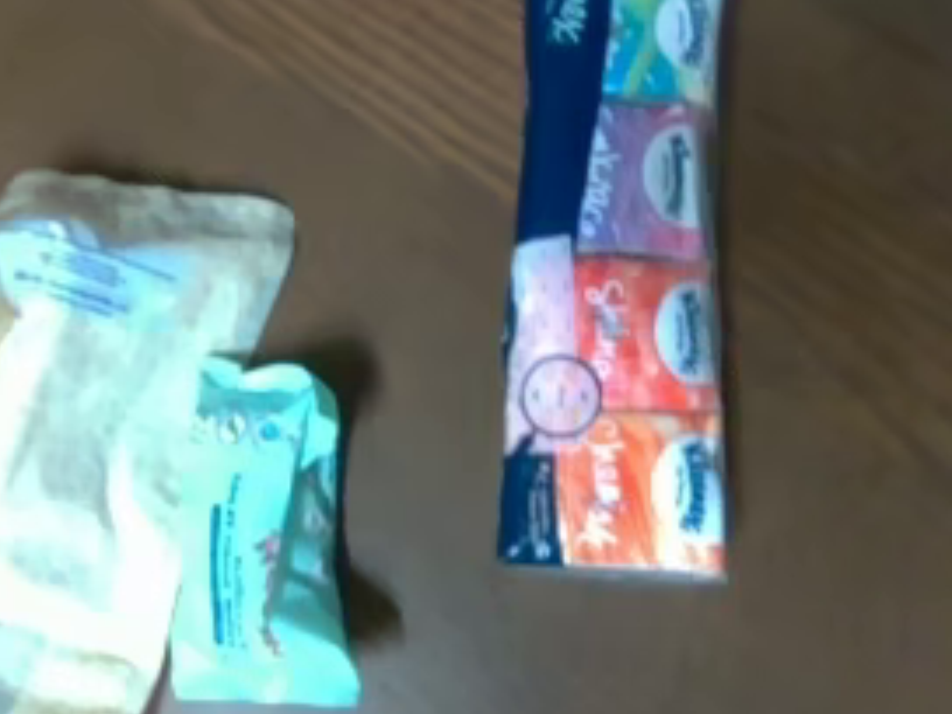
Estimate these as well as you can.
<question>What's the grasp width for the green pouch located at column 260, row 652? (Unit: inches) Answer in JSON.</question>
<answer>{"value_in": 2.2}</answer>
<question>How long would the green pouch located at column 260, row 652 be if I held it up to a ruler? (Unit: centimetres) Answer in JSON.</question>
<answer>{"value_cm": 11.8}</answer>
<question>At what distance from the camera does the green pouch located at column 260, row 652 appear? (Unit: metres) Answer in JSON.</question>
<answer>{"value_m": 0.391}</answer>
